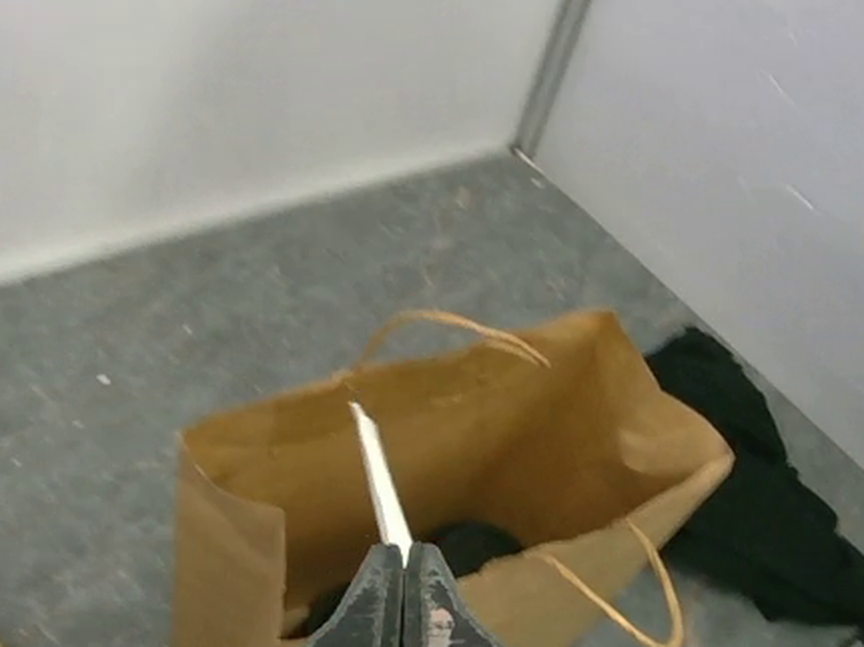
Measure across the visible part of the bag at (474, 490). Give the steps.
True span ≈ 28.1 cm
Edge pixels: (177, 528), (730, 459)
Span in the image = √((730 − 177)² + (528 − 459)²) = 557 px
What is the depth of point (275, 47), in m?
0.849
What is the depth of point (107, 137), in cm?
81.0
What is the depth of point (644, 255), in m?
1.065
